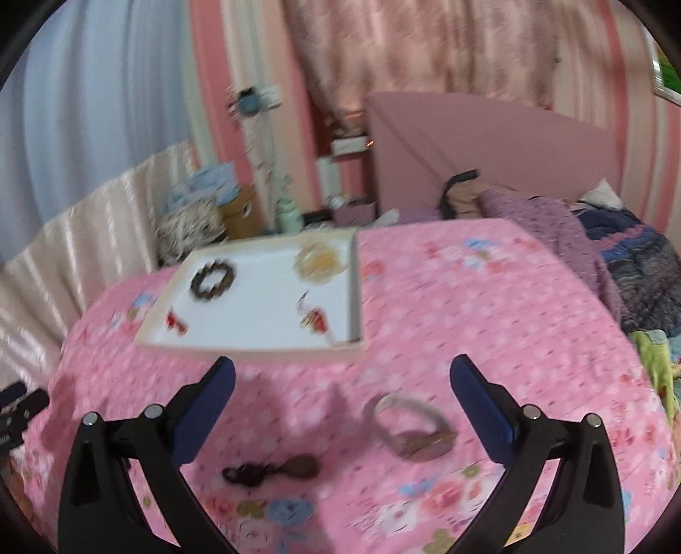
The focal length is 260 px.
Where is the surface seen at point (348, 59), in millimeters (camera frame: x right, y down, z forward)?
(31, -882, 775)

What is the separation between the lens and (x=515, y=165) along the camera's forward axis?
0.996 meters

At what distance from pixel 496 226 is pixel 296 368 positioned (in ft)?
1.497

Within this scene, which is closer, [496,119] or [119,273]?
[119,273]

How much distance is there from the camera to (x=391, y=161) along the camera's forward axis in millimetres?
970

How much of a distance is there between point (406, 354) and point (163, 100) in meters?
1.203

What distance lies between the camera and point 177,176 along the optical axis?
3.186 ft

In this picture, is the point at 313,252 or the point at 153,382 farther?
the point at 313,252

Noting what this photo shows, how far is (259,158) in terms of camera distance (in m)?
1.032

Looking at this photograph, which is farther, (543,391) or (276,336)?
(276,336)

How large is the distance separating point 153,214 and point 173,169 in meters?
0.394

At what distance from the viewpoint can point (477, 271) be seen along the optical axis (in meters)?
0.351

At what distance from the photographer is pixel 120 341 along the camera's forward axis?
323 millimetres

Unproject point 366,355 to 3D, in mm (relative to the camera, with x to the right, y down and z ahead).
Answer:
(28, 84, 282)

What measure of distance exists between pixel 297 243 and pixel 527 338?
384 millimetres

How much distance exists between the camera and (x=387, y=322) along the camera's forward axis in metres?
0.312

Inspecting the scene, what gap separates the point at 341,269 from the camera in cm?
39.8

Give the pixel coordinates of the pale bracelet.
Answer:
[409, 426]
